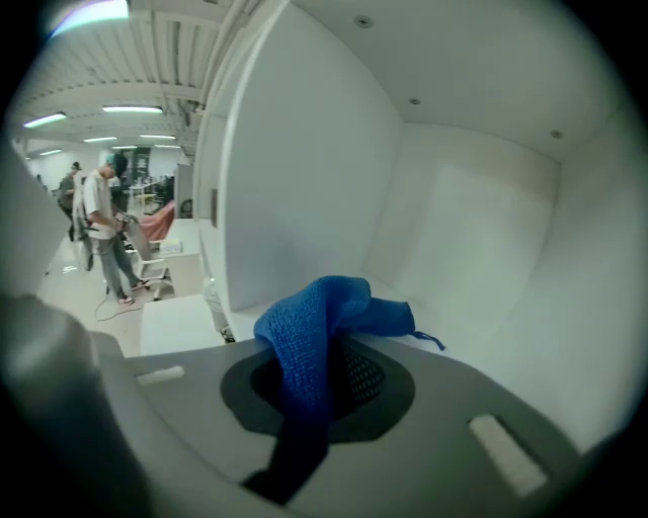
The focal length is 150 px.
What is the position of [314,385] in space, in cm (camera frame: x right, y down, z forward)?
(-0.4, 6.8, 6.6)

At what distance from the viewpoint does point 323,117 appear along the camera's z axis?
111 millimetres

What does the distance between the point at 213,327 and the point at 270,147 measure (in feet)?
2.67

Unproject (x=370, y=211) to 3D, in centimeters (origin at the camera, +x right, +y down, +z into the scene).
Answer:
(7.5, -7.0, 23.0)

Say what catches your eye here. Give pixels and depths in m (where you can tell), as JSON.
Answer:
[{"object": "shelf floor", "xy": [486, 350]}, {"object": "cloth", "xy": [315, 322], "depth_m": 0.081}]

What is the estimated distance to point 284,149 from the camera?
10.6 centimetres

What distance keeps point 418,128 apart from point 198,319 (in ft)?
3.34

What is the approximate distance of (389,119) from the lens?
16.7 centimetres

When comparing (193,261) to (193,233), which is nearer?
(193,261)

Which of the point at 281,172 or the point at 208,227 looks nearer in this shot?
the point at 281,172

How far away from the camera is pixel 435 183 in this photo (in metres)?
0.19

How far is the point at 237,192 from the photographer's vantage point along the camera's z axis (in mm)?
99

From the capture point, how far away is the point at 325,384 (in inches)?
2.72

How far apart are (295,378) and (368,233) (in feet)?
0.76

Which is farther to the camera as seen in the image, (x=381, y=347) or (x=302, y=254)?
(x=302, y=254)

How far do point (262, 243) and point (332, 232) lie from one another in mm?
91

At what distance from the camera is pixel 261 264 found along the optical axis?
139 millimetres

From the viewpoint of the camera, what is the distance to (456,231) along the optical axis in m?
0.18
